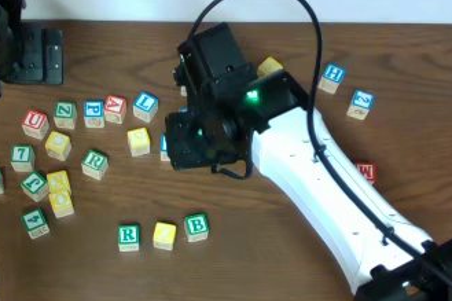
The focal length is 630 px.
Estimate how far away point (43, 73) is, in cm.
73.4
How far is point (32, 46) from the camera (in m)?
0.730
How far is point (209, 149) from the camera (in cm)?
72.0
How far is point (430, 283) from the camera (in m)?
0.535
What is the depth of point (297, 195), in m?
0.566
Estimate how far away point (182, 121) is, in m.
0.753
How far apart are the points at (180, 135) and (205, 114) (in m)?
0.051
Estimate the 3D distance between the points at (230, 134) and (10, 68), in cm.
27.9
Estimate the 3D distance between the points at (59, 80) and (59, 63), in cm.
1.9
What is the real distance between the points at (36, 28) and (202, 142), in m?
0.234
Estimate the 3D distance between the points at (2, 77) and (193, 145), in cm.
23.7
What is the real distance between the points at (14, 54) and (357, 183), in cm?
39.7
